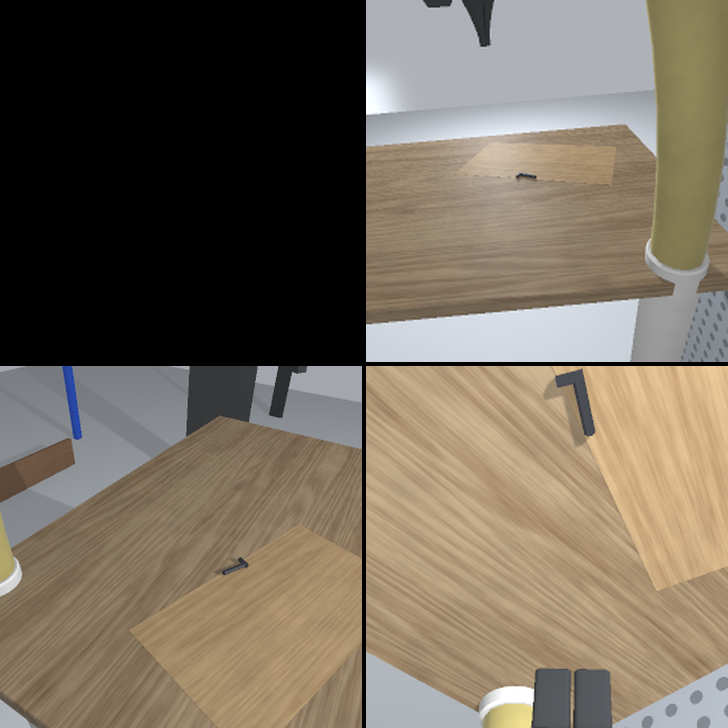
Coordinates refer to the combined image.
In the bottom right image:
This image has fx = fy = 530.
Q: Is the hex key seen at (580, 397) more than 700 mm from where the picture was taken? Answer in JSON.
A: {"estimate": false}
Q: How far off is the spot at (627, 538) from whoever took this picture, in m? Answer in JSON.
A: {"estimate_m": 0.493}
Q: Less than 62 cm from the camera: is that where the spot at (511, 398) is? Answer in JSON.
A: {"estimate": true}
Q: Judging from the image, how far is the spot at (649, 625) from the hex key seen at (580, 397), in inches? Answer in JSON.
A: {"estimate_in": 10.5}
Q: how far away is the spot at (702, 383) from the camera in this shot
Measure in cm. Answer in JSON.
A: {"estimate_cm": 40.6}
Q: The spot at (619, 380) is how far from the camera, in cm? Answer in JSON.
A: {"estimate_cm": 40.4}
